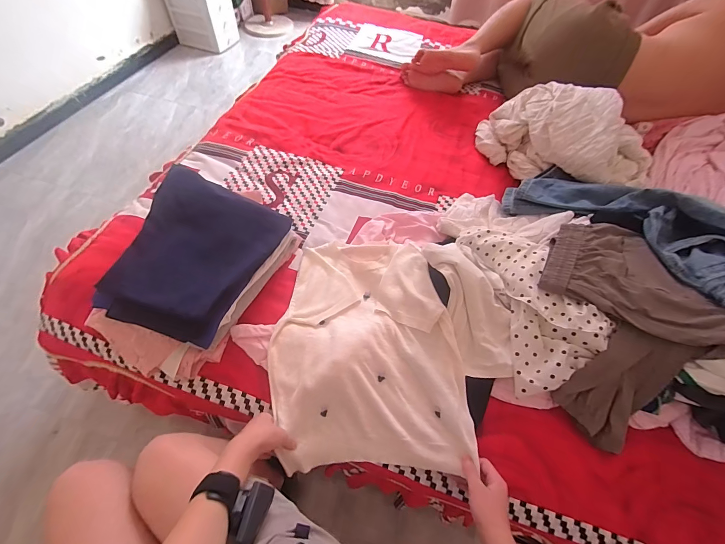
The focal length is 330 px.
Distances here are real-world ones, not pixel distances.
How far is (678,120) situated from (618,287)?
0.912m

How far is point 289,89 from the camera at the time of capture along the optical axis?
1.223 metres

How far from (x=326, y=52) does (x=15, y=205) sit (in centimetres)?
161.2

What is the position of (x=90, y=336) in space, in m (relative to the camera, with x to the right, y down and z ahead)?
(-0.585, 0.138, 0.716)

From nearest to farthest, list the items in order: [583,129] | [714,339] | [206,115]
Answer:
[714,339] < [583,129] < [206,115]

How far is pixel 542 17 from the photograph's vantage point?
114.2 centimetres

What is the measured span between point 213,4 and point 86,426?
8.092ft

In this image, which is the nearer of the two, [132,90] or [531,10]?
[531,10]

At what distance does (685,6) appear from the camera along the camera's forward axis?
1.071m

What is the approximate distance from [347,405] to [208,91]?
220.8cm

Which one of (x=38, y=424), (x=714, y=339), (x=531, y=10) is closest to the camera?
(x=714, y=339)

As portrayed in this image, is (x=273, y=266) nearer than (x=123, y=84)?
Yes

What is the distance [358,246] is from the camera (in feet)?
2.748

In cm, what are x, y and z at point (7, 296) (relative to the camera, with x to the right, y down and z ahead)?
(-137.8, 9.4, 129.6)

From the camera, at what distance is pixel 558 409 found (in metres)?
0.641

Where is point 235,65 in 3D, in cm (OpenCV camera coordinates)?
(-84.9, -137.6, 222.5)

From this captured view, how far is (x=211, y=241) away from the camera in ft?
2.225

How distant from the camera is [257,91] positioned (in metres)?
1.221

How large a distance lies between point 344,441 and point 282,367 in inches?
7.26

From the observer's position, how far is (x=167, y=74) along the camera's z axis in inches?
86.46

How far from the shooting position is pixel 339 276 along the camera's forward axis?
795 millimetres

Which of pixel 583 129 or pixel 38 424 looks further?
pixel 38 424

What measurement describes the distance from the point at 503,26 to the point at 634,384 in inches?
49.88
